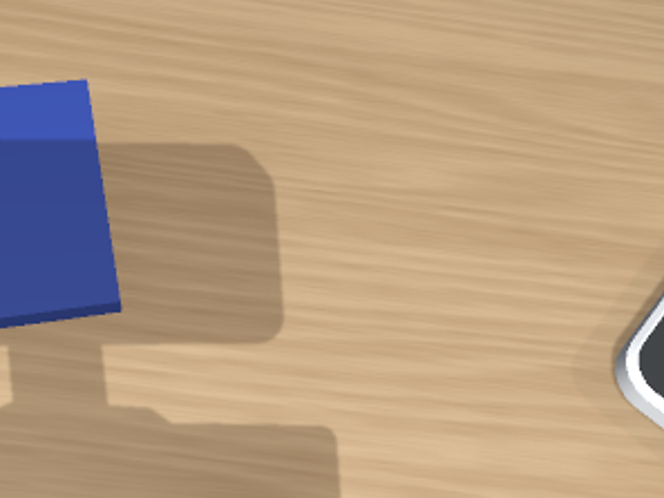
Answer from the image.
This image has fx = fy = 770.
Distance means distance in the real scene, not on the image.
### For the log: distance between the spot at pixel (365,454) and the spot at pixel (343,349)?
2.6 cm.

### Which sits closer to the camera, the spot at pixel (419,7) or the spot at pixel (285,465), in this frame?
The spot at pixel (285,465).

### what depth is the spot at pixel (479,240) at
20.6 cm.

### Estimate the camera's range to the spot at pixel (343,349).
18.3 cm.

